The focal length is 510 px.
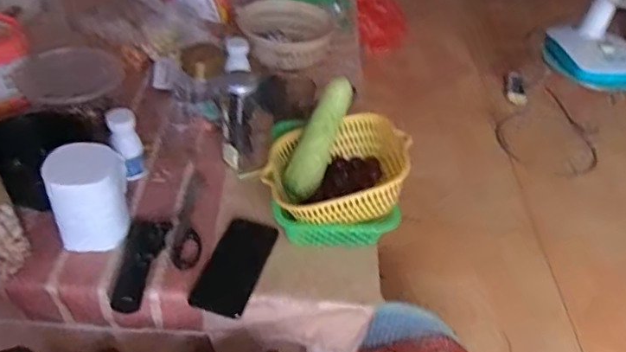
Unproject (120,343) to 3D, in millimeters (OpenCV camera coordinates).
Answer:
(-292, 254, 762)

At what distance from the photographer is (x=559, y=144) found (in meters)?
1.671

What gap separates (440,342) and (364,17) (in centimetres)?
142.5

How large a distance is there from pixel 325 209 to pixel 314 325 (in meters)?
0.171

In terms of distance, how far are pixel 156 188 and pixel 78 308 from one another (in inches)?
8.62

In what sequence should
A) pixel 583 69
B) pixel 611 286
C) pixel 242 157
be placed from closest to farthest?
1. pixel 242 157
2. pixel 611 286
3. pixel 583 69

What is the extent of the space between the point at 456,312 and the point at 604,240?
1.459 ft

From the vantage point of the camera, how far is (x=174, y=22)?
1140 millimetres

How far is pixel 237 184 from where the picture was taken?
2.749ft

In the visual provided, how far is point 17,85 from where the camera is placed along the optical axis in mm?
876

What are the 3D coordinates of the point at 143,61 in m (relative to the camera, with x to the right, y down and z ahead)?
(-0.342, -0.229, 1.053)

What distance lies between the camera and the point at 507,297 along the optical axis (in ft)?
4.002

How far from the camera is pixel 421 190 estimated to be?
4.831 feet

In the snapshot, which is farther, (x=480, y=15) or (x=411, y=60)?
(x=480, y=15)

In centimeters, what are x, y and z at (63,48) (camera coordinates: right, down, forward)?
(-44.0, -22.3, 91.8)

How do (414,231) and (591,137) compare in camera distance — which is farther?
(591,137)

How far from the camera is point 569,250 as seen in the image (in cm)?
129.2

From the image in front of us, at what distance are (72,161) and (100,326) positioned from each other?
0.248 meters

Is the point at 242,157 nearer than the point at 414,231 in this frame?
Yes

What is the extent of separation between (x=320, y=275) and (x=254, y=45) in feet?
1.838

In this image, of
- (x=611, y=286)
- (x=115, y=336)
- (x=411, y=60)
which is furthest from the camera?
(x=411, y=60)

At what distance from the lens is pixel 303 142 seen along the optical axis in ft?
2.502

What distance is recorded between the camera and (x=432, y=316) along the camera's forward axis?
924 millimetres
